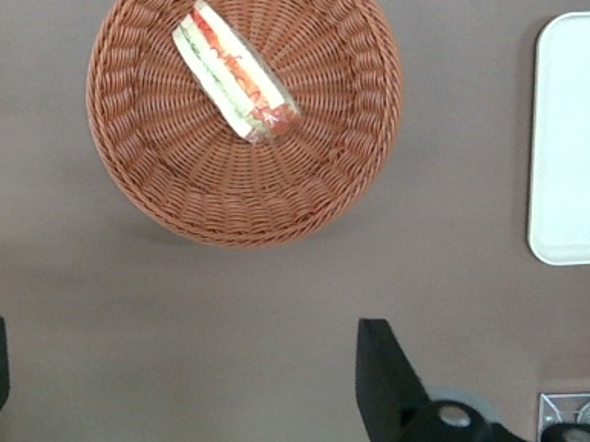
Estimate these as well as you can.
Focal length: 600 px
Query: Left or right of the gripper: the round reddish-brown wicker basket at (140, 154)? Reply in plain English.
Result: The answer is left.
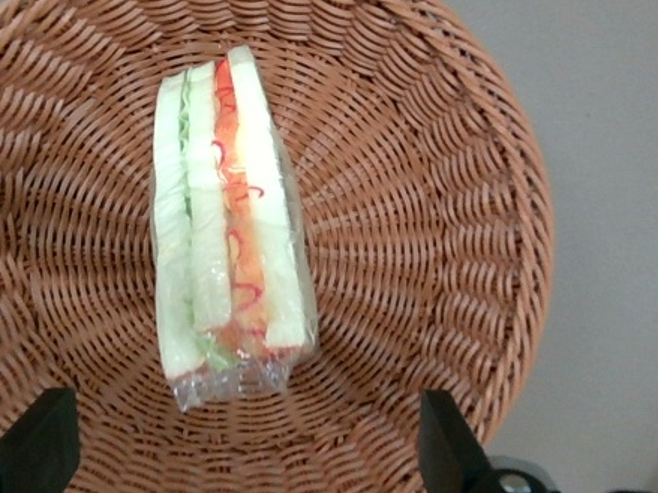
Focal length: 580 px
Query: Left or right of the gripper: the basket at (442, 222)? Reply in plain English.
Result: The answer is right.
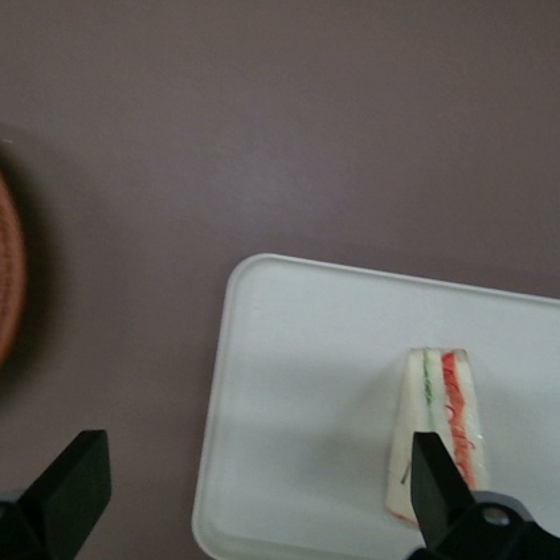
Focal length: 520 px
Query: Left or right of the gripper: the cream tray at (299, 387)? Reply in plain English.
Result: The answer is right.
